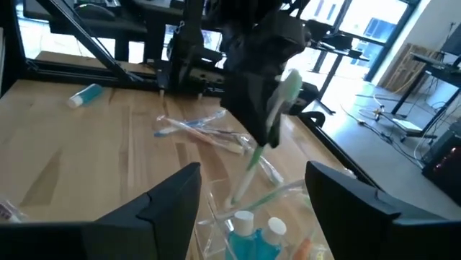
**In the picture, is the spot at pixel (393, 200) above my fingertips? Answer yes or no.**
No.

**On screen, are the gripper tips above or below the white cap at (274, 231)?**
In the image, the gripper tips are above the white cap at (274, 231).

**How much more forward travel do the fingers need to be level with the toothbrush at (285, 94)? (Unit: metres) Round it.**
0.16 metres more.

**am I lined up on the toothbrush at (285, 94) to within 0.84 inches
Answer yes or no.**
No.

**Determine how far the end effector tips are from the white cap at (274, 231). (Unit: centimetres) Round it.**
I'd put it at 17 centimetres.

